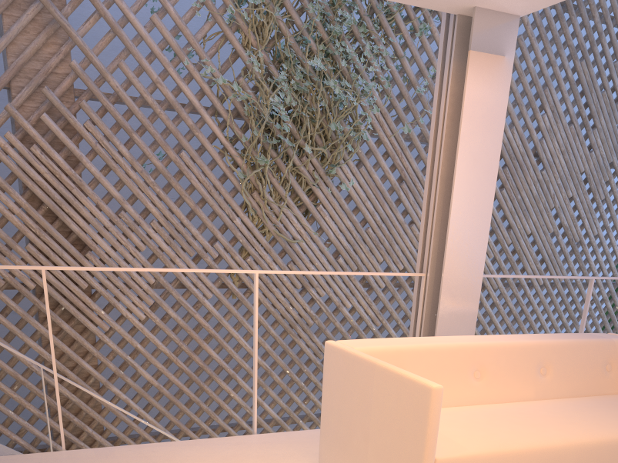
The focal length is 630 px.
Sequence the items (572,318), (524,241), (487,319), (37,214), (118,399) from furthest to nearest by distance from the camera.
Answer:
(487,319)
(572,318)
(524,241)
(118,399)
(37,214)

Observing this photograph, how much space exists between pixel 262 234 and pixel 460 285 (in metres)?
1.64

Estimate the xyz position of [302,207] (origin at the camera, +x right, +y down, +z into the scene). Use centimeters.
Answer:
(-4, -11, 365)

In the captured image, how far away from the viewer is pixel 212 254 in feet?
11.0

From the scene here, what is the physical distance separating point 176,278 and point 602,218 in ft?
10.1

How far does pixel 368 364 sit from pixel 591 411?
0.61 metres

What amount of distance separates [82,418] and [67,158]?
1.16 meters

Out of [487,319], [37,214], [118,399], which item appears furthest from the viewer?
[487,319]

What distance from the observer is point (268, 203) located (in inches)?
138

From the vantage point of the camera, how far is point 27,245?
9.61 feet

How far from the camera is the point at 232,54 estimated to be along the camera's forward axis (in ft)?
11.3

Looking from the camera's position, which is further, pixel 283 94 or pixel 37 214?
pixel 283 94

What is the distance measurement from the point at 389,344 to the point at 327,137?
2178 millimetres

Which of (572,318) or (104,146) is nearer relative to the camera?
(104,146)

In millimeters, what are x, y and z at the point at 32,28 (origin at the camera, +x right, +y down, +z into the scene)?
(-1104, -746, 3065)

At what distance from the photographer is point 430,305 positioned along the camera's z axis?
2126 mm

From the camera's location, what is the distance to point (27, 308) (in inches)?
171

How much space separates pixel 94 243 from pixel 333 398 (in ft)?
6.12

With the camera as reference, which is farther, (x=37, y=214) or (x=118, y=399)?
(x=118, y=399)

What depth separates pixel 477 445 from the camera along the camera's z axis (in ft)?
4.10

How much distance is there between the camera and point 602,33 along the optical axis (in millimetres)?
4560

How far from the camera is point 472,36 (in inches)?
80.3

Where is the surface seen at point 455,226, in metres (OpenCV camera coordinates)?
(0.44, -0.01, 2.05)
